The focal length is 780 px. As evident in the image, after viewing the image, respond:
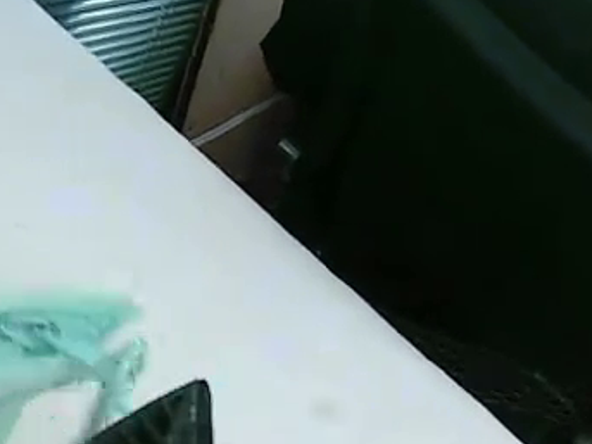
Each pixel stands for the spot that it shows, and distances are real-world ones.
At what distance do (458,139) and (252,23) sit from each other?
73.4 cm

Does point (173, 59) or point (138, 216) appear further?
point (173, 59)

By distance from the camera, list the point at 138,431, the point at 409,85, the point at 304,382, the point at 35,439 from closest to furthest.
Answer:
1. the point at 138,431
2. the point at 35,439
3. the point at 304,382
4. the point at 409,85

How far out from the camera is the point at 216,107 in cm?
133.2

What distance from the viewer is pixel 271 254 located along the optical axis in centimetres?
50.5

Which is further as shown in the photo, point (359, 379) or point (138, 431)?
point (359, 379)

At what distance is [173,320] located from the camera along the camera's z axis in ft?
1.42

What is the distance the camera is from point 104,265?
17.29 inches

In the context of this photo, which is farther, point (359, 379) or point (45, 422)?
point (359, 379)

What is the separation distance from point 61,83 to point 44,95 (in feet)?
0.07

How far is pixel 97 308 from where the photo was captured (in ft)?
1.36

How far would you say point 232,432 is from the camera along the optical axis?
1.306 feet

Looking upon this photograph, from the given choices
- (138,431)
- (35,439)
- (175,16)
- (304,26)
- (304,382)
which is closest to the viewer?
(138,431)

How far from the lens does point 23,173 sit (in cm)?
46.1

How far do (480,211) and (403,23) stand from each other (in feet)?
0.51

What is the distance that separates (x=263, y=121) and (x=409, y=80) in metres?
0.89

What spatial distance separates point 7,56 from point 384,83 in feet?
0.97

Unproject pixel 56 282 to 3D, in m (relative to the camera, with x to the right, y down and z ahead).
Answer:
(-0.131, 0.033, 0.417)

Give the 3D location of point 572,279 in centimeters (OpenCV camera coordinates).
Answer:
(20.4, 4.3, 58.6)

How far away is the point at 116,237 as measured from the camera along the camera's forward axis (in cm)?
45.8

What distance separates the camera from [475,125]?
584 mm

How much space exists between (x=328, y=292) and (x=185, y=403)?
0.38 m

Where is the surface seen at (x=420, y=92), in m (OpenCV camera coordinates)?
(0.096, -0.100, 0.620)
